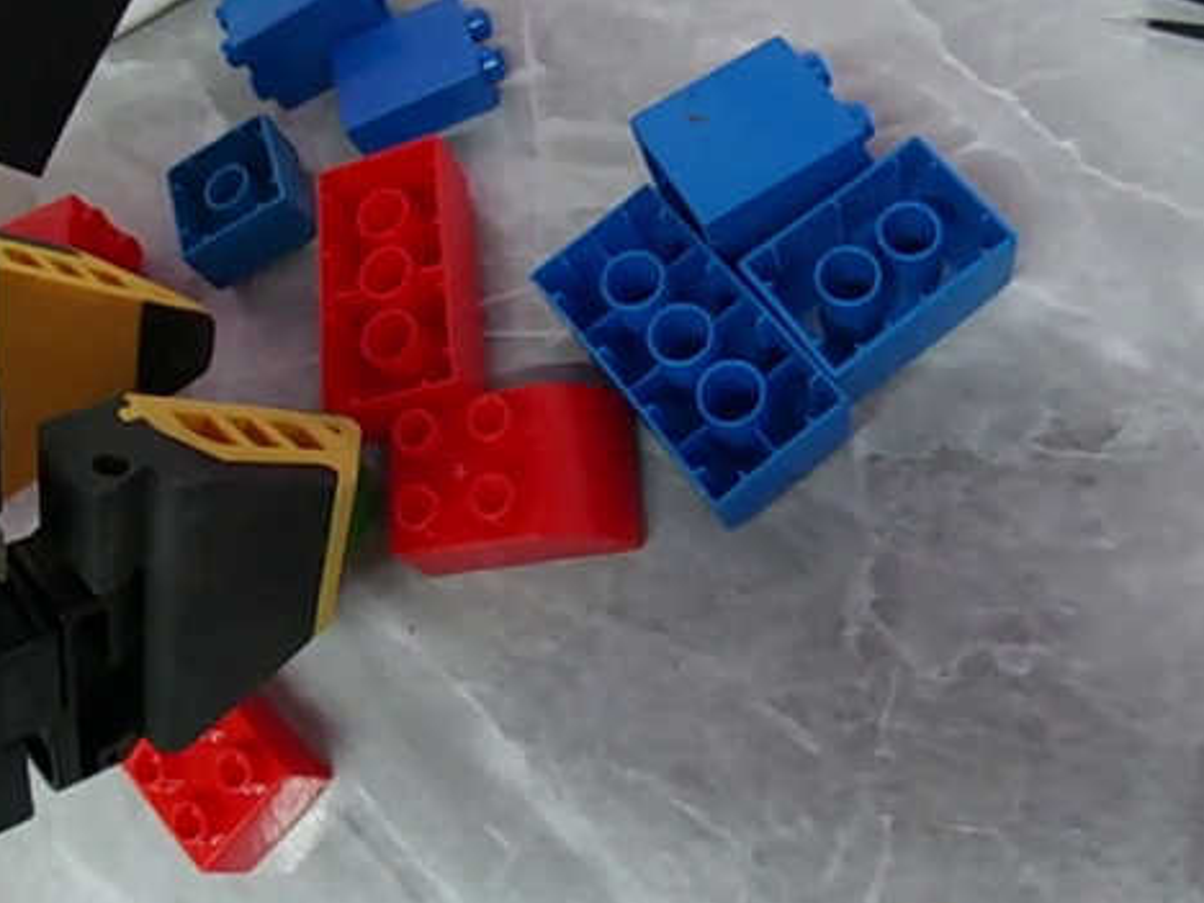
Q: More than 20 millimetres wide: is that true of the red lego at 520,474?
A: yes
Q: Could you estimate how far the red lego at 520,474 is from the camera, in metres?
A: roughly 0.21 metres
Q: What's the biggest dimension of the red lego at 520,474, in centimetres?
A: roughly 5 centimetres
